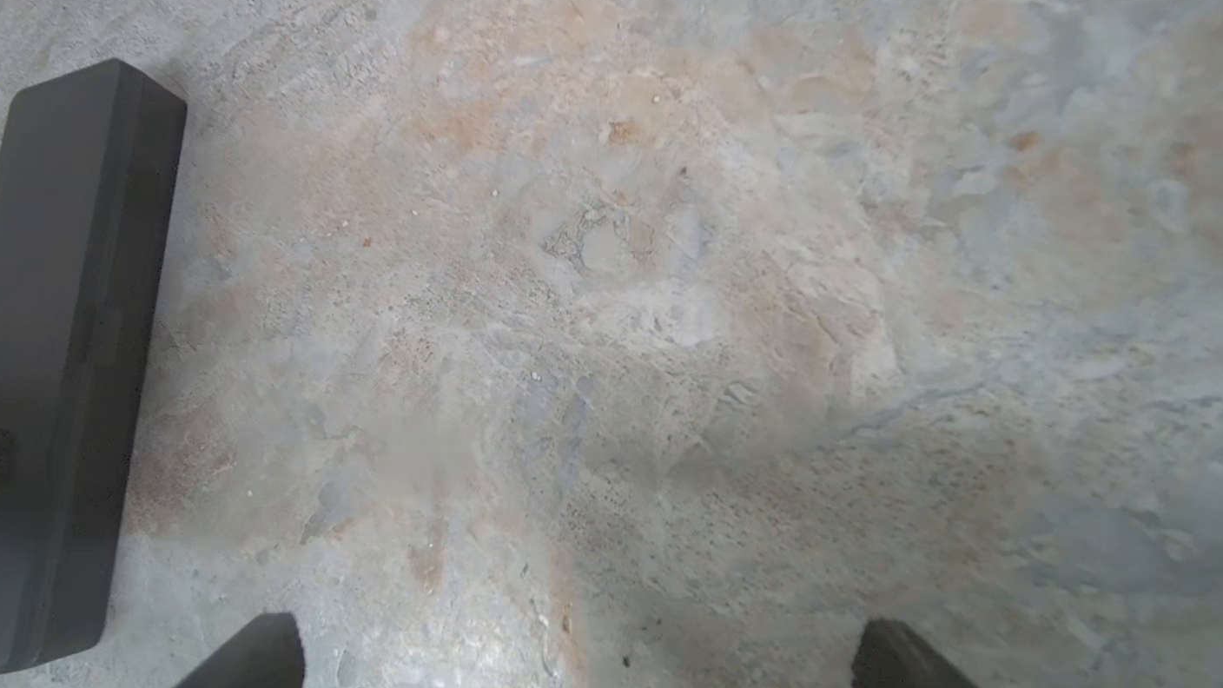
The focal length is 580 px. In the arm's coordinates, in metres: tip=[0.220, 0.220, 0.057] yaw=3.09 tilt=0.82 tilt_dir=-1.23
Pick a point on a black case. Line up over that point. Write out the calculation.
Black case: at (1, 602)
Going straight down, the gripper lands at: (659, 586)
Gap right in the image ≈ -0.205 m
Gap up in the image ≈ -0.015 m
Image right, in the arm's axes = (cos(yaw), sin(yaw)) = (cos(3.09), sin(3.09)) = (-0.999, 0.052)
Image up, in the arm's axes = (-sin(yaw), cos(yaw)) = (-0.052, -0.999)
Move = gap right * image right + gap up * image up = -0.205 * (-0.999, 0.052) + (-0.015) * (-0.052, -0.999) = (0.206, 0.004) m
New position = tip + move = (0.220, 0.220) + (0.206, 0.004) = (0.426, 0.224) m
Distance to move = sqrt(0.206^2 + 0.004^2) = 0.206 m
Lined up already (within 0.02 m)? 0.206 >= 0.02, so no
